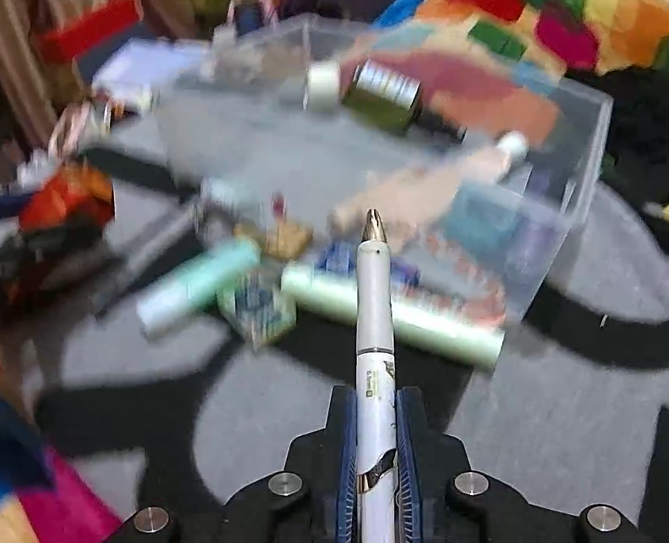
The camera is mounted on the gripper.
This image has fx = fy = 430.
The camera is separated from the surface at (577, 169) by 268 mm.
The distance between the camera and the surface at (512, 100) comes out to 273 mm.
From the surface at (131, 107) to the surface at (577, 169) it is 752 mm.
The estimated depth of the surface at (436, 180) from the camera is 173 mm.
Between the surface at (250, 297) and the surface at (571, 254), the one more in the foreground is the surface at (250, 297).
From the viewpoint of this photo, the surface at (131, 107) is 710 mm away.
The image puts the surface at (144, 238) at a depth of 255 mm.
